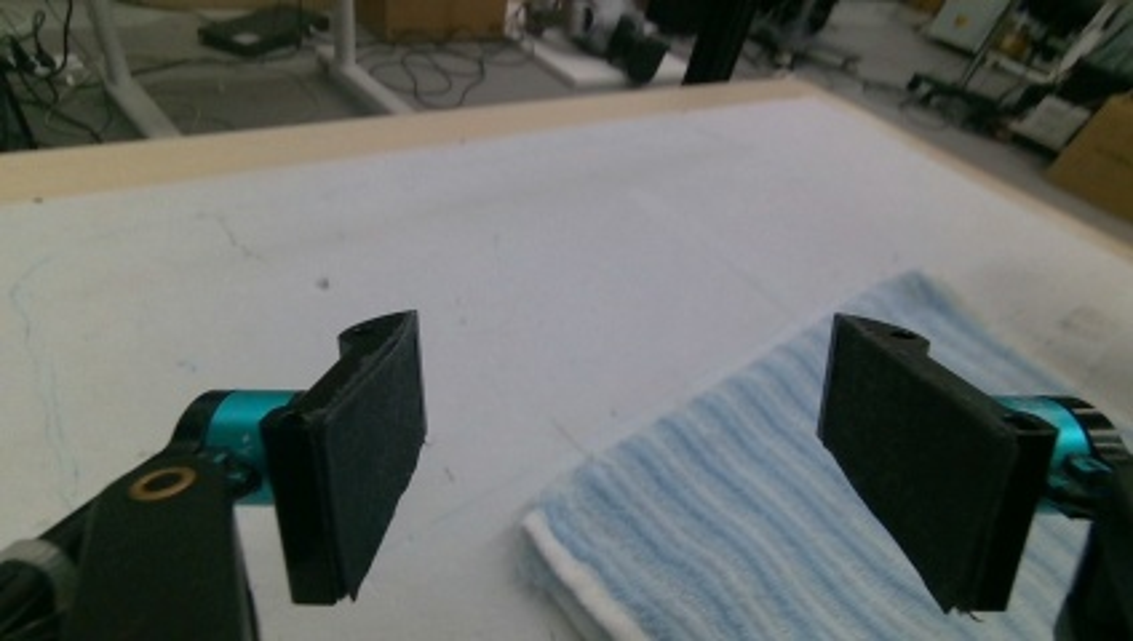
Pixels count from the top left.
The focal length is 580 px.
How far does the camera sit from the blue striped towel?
0.195 meters.

